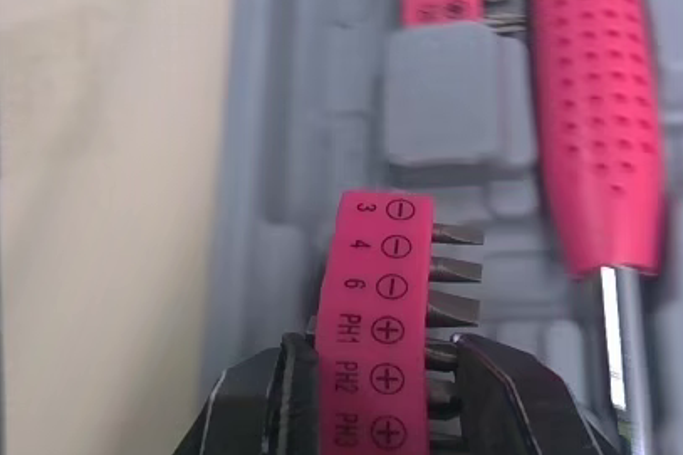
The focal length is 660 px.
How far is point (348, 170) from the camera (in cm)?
12.6
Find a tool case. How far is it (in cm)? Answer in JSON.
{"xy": [323, 120], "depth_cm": 13.0}
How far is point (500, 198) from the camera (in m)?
0.118
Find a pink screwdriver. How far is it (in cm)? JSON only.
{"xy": [598, 115], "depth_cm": 11.0}
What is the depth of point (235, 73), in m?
0.130
